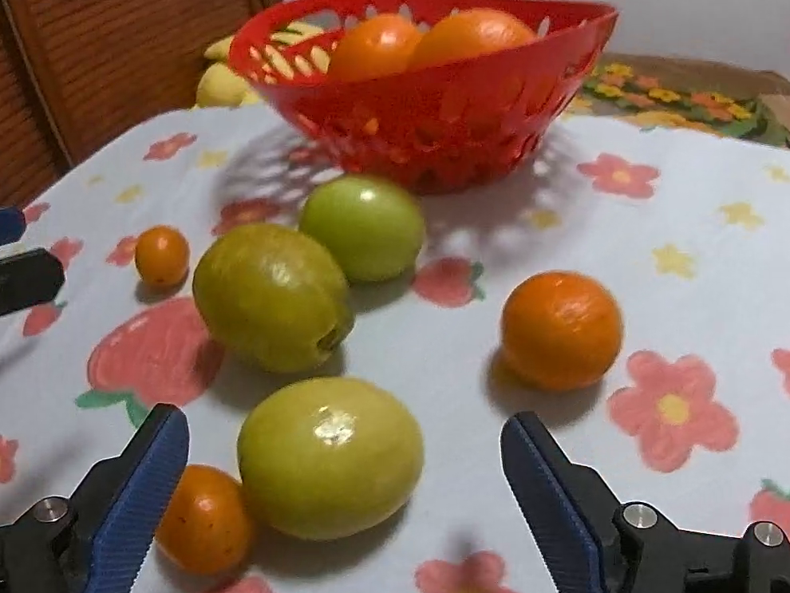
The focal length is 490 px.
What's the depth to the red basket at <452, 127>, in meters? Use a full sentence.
The range from the camera to the red basket at <452, 127> is 0.217 m.

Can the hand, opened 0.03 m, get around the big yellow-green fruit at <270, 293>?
no

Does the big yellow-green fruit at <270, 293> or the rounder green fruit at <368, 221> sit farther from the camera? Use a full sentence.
Comparing the big yellow-green fruit at <270, 293> with the rounder green fruit at <368, 221>, the object at greater depth is the rounder green fruit.

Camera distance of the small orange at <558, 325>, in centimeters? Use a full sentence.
The depth of the small orange at <558, 325> is 15.0 cm.

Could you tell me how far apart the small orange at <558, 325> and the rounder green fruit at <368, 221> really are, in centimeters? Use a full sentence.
The 3D distance between the small orange at <558, 325> and the rounder green fruit at <368, 221> comes to 8.9 cm.

